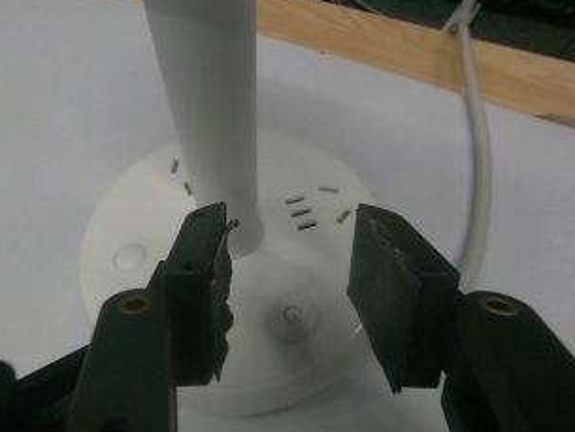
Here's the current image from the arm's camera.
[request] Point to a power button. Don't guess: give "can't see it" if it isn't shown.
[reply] (287, 319)
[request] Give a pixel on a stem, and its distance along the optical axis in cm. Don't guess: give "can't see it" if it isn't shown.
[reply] (210, 104), 9.5 cm
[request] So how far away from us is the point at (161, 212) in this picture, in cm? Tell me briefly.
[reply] Maybe 15.7 cm.
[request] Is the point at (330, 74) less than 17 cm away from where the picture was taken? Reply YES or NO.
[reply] NO
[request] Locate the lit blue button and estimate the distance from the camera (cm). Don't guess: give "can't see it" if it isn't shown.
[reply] can't see it
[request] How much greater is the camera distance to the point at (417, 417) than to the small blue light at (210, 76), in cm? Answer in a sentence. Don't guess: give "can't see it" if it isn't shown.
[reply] can't see it
